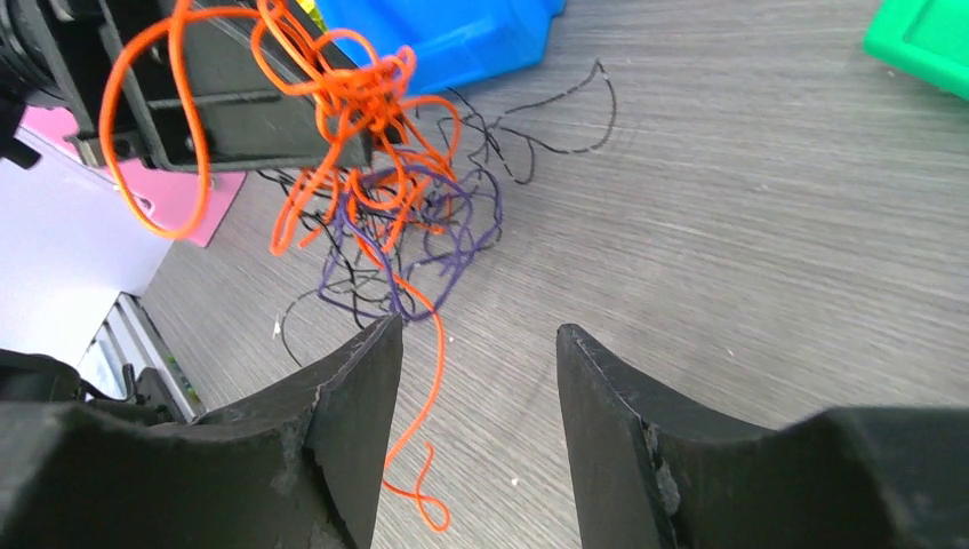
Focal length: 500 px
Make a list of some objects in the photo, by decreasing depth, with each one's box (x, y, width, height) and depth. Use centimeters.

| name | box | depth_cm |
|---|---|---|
| black cord | [257, 59, 360, 308] | 38.8 |
| purple cord | [318, 165, 185, 156] | 33.3 |

